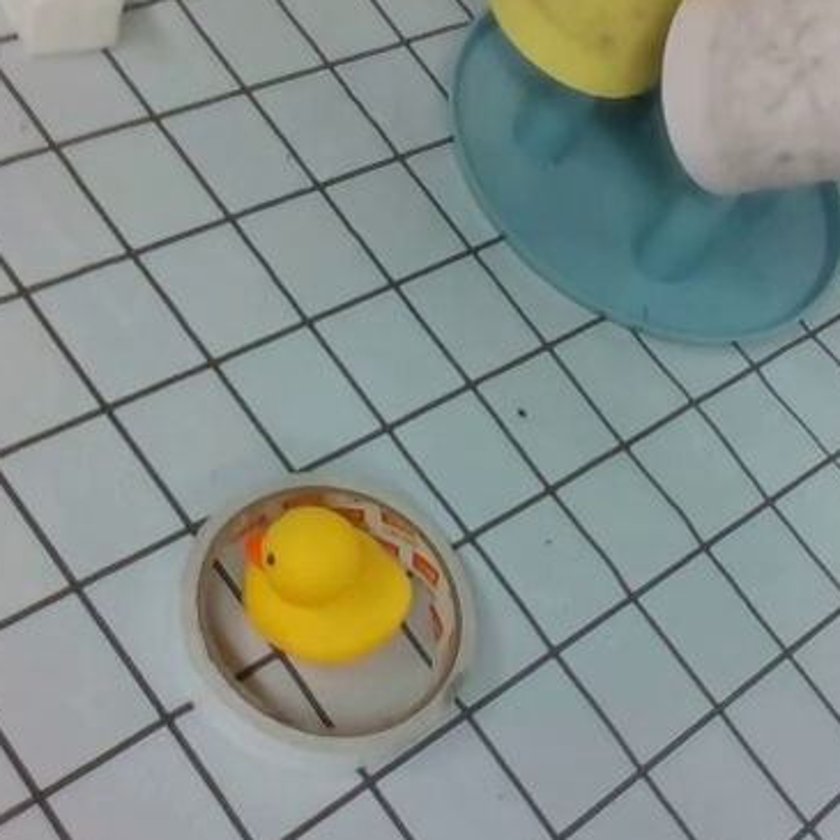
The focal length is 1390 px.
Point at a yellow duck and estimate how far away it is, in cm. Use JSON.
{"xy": [325, 594], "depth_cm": 41.1}
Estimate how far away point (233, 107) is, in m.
0.528
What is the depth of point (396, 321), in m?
0.511
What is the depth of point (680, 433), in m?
0.541
